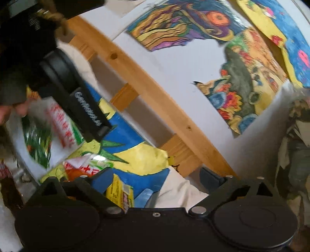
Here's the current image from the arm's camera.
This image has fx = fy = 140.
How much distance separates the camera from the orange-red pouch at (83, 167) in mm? 180
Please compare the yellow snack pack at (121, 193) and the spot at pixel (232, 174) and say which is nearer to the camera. yellow snack pack at (121, 193)
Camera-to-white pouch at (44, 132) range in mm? 170
